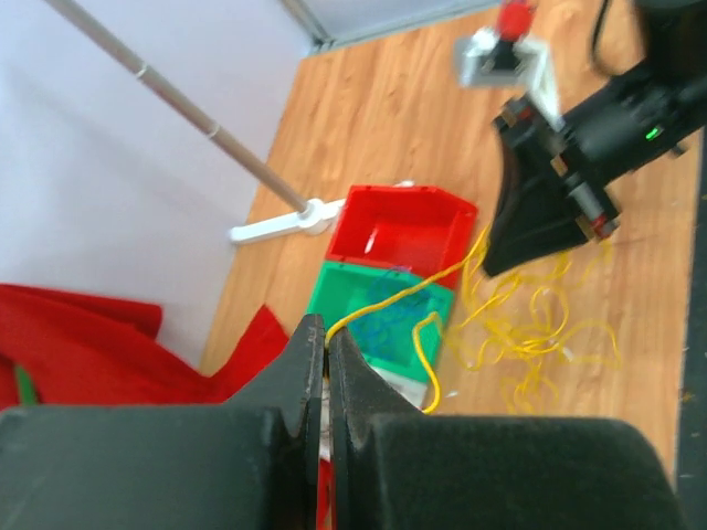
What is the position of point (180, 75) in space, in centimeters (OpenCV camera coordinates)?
(-29.2, -32.0, 79.0)

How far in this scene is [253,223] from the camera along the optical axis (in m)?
0.874

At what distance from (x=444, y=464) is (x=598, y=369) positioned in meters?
0.560

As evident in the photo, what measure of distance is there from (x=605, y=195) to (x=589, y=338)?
0.276 meters

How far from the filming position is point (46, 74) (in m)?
0.623

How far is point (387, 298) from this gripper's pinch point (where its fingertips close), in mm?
541

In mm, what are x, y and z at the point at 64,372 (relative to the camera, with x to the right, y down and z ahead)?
(-316, 118, 500)

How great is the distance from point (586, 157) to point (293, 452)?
30.3 centimetres

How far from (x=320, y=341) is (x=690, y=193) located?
1.869 feet

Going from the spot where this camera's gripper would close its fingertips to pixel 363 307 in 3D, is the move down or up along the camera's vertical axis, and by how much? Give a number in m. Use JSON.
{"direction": "down", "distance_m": 0.043}

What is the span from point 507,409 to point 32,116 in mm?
708

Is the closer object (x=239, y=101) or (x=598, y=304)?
(x=598, y=304)

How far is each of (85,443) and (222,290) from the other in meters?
0.887

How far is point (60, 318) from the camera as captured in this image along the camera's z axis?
1.903ft

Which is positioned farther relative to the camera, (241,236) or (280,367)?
(241,236)

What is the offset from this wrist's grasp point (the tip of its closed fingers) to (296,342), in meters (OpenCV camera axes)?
(-0.006, -0.001, -0.030)

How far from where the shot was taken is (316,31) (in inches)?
40.54

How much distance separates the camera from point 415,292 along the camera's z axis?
2.090 ft

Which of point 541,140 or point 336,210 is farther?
point 336,210

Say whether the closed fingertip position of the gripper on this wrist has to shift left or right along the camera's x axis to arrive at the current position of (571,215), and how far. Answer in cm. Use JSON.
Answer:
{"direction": "right", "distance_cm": 15.8}

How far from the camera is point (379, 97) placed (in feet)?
2.809

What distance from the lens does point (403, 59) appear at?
33.90 inches

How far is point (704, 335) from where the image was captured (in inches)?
19.31

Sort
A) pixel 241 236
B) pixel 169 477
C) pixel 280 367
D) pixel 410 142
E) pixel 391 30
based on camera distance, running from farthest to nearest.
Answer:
pixel 391 30 → pixel 241 236 → pixel 410 142 → pixel 280 367 → pixel 169 477

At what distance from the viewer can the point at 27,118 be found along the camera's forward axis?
607 millimetres

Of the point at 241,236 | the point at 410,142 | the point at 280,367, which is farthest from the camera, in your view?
the point at 241,236

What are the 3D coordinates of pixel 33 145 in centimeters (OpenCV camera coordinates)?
(-43.0, -16.1, 61.5)
